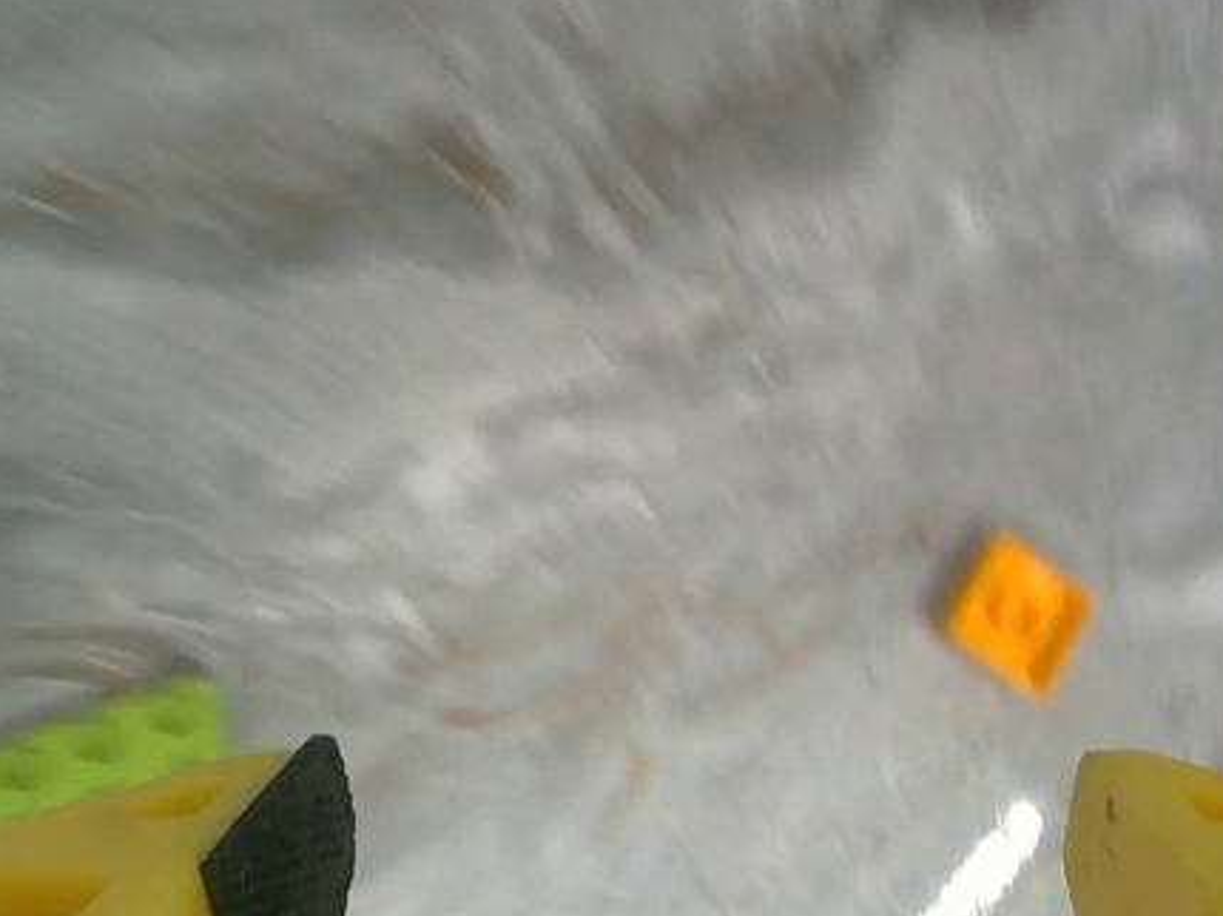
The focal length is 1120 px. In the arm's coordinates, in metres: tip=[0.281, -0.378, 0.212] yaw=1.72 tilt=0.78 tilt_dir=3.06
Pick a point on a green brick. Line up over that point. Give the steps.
Green brick: pixel (69, 752)
Spot straight below the gripper: (524, 772)
Gap right in the picture ~ -0.101 m
Gap up in the picture ~ 0.003 m
Picture right, in the arm's axes = (cos(yaw), sin(yaw)) = (cos(1.72), sin(1.72)) = (-0.149, 0.989)
Picture up, in the arm's axes = (-sin(yaw), cos(yaw)) = (-0.989, -0.149)
Move = gap right * picture right + gap up * picture up = -0.101 * (-0.149, 0.989) + 0.003 * (-0.989, -0.149) = (0.012, -0.100) m
Goal = tip + move = (0.281, -0.378) + (0.012, -0.100) = (0.293, -0.478) m
Distance to move = sqrt(0.012**2 + (-0.100)**2) = 0.101 m
Lined up before moving (within 0.02 m)? 0.101 >= 0.02, so no
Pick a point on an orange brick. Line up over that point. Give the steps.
Orange brick: pixel (1016, 607)
Spot straight below the gripper: (524, 772)
Gap right in the picture ~ 0.130 m
Gap up in the picture ~ 0.042 m
Picture right, in the arm's axes = (cos(yaw), sin(yaw)) = (cos(1.72), sin(1.72)) = (-0.149, 0.989)
Picture up, in the arm's axes = (-sin(yaw), cos(yaw)) = (-0.989, -0.149)
Move = gap right * picture right + gap up * picture up = 0.130 * (-0.149, 0.989) + 0.042 * (-0.989, -0.149) = (-0.061, 0.122) m
Goal = tip + move = (0.281, -0.378) + (-0.061, 0.122) = (0.220, -0.256) m
Distance to move = sqrt((-0.061)**2 + 0.122**2) = 0.136 m
Lined up before moving (within 0.02 m)? 0.136 >= 0.02, so no
